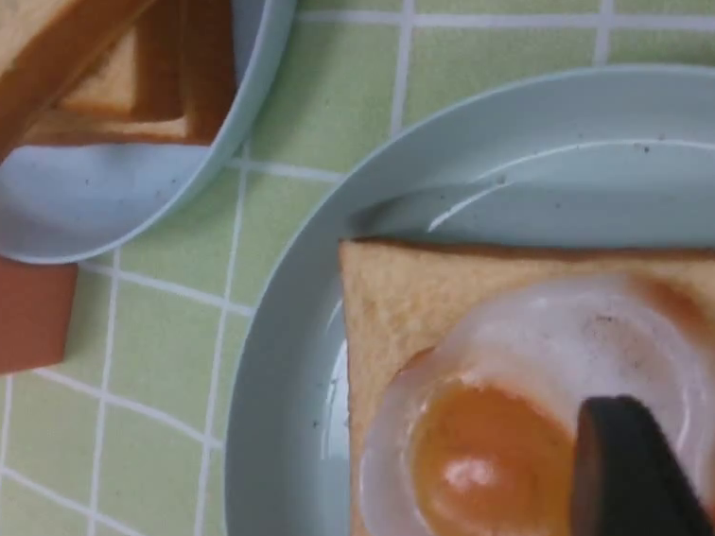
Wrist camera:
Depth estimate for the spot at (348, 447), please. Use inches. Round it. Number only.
9
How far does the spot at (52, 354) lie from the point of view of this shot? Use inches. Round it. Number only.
11
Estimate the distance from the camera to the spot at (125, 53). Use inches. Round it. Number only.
8
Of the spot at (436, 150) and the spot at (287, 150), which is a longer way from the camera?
spot at (287, 150)
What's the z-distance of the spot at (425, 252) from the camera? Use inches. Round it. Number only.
7
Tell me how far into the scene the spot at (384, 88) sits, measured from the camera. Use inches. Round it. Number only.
8
